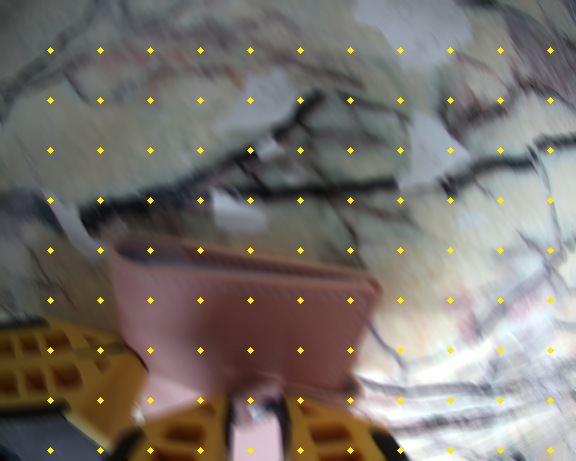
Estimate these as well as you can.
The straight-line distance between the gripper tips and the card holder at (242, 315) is 31mm.
